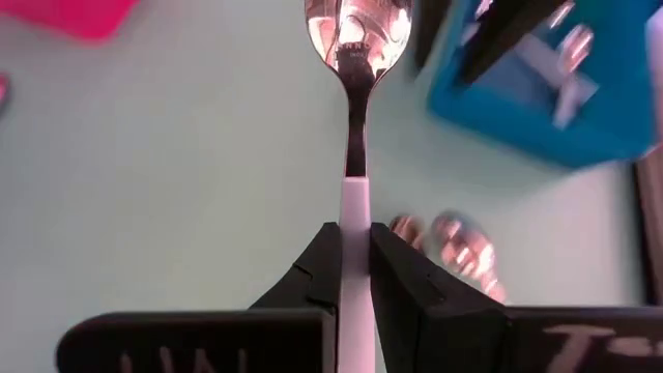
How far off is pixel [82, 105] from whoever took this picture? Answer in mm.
about 284 mm
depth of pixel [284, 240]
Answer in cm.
about 27.0 cm
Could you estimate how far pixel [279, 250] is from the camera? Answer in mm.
about 267 mm
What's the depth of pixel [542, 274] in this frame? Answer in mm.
about 291 mm
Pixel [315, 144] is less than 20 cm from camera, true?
no
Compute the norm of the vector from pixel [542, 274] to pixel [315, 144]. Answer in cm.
about 22.8 cm
